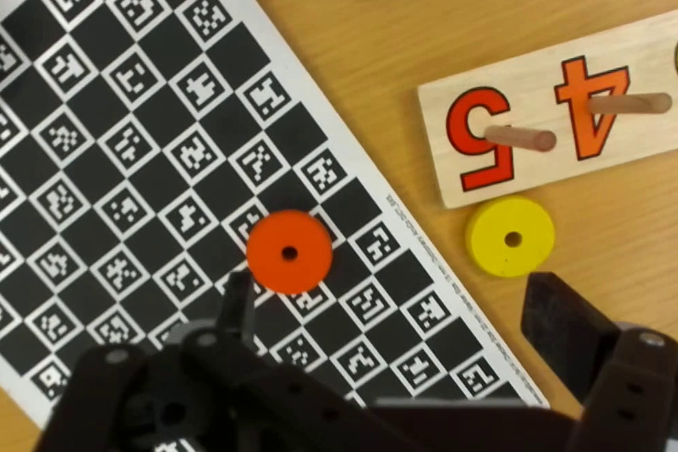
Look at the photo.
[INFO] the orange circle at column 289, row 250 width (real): 0.036 metres
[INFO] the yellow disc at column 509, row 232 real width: 0.036 metres
